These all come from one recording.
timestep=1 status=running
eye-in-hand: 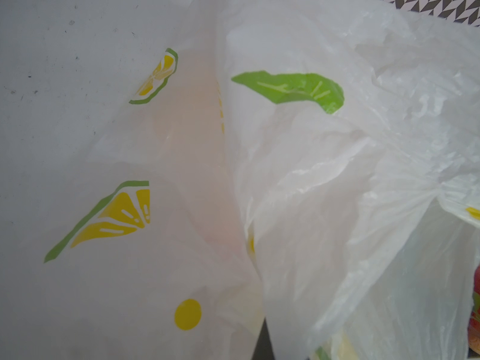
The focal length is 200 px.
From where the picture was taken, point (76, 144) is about 21.4cm away.
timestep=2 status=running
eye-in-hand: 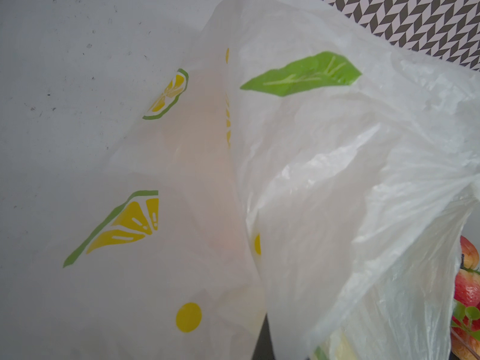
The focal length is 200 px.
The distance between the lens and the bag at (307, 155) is 6.5cm.
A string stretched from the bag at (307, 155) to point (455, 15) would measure 70.2cm.
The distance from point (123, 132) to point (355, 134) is 24.9cm.
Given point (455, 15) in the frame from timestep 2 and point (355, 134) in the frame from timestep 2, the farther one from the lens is point (455, 15) in the frame from timestep 2.
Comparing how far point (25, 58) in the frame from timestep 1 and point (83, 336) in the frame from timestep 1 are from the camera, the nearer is point (83, 336) in the frame from timestep 1.
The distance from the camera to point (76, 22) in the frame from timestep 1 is 25.5cm.
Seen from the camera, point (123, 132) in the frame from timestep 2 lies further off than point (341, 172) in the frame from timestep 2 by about 18.3cm.
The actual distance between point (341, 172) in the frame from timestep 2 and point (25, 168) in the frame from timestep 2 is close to 27.0cm.
